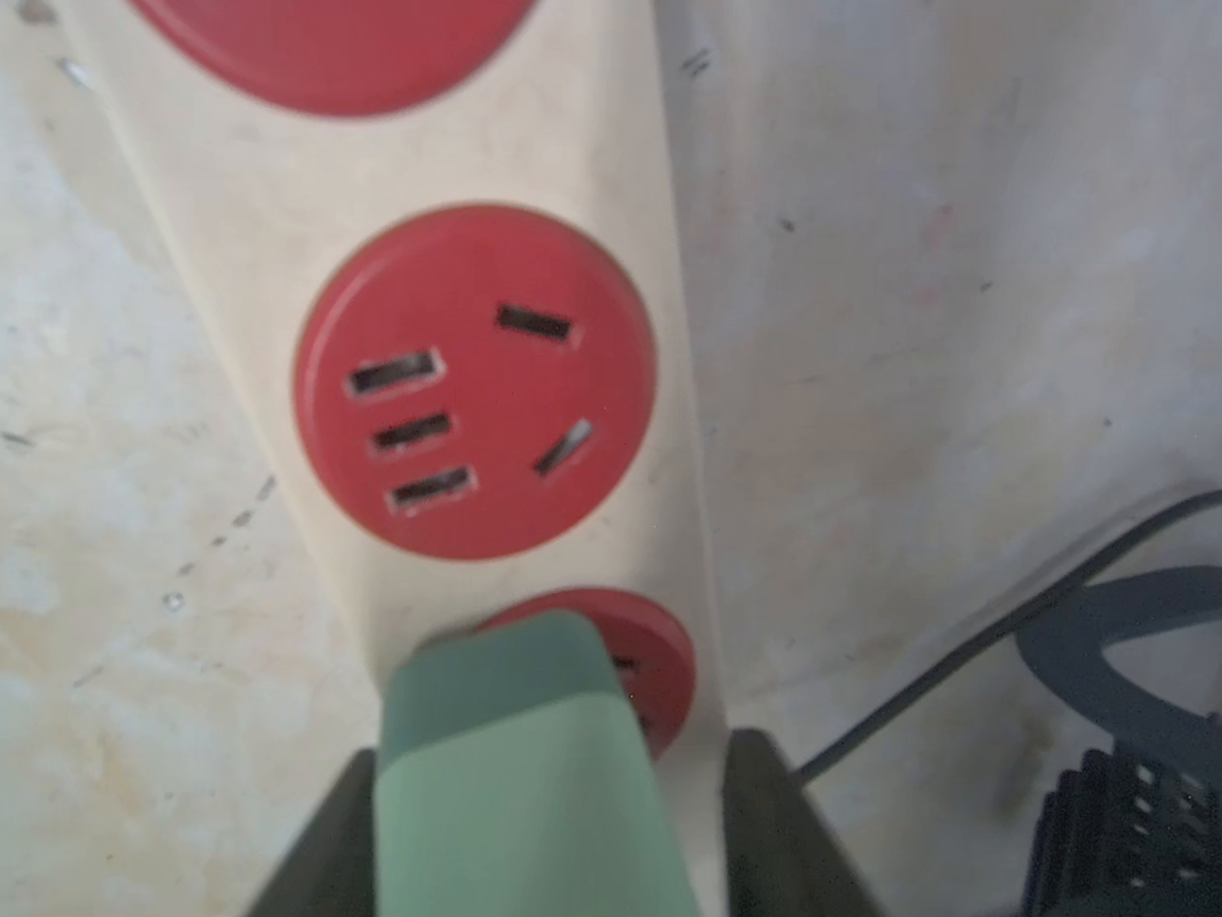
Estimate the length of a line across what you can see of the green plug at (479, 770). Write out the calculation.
Real span ≈ 2.9 cm
Opposite edges: (375, 770), (654, 770)
Span in pixels = 654 - 375 = 279 px
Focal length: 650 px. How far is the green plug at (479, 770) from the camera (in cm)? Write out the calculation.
Distance from the camera = focal length · real span / span in pixels = 650 · 2.9 / 279 = 6.8 cm
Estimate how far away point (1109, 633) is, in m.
0.136
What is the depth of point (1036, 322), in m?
0.111
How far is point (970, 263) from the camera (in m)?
0.104
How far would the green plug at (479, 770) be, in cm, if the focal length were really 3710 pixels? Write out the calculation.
Distance from the camera = focal length · real span / span in pixels = 3710 · 2.9 / 279 = 38.6 cm
